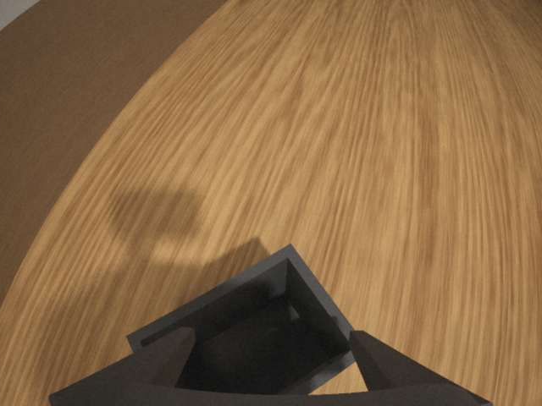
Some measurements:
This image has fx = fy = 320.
Query: I'd like the distance from the camera to the bin near [260, 331].
Result: 22.6 cm
Query: I need to know: is the spot at [262, 128] over 70 cm from the camera? Write 1 for yes and 0 for no.
Result: 0
Query: Hey, which is nearer the camera, the spot at [278, 222] or the spot at [499, 132]?
Result: the spot at [278, 222]
Query: If I'm looking through this camera, how far away is the spot at [232, 303]?
Result: 18.1 cm
Query: the camera and the spot at [329, 366] less than 27 cm apart? Write 1 for yes and 0 for no.
Result: 1
